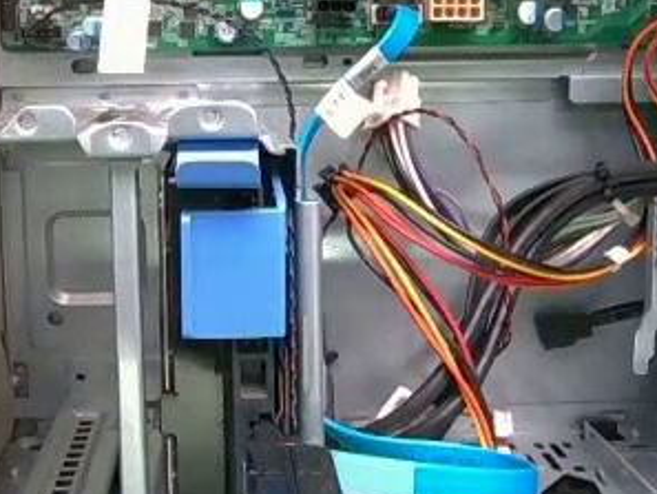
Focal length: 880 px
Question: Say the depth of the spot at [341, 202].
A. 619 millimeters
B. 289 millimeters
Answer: B.

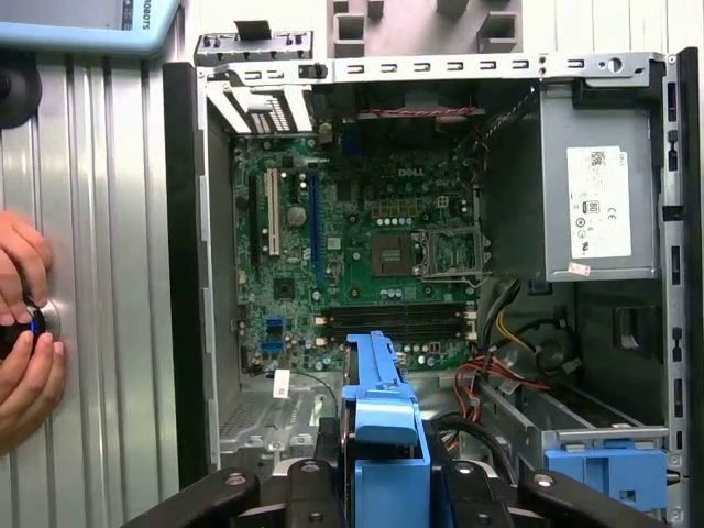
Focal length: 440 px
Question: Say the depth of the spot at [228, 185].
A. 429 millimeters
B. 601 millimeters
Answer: A.

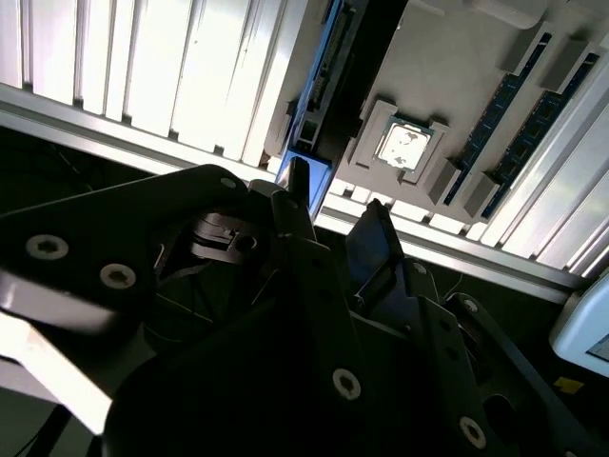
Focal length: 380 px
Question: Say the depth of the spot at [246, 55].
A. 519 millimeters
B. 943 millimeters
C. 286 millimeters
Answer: C.

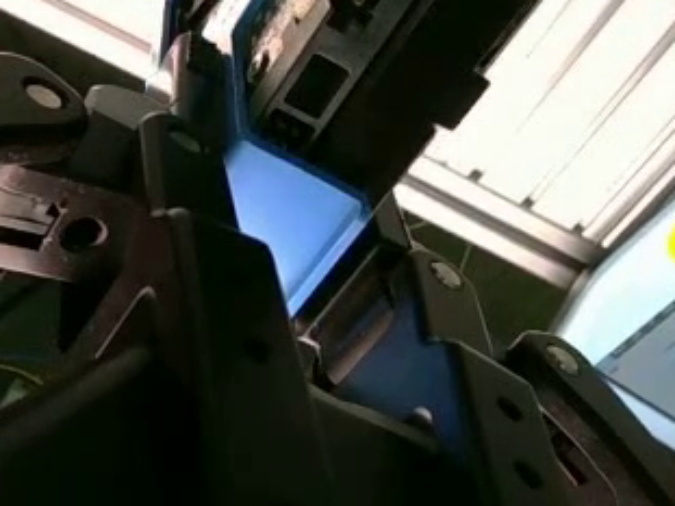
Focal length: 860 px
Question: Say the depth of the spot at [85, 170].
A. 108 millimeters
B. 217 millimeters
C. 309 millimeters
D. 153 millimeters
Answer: A.

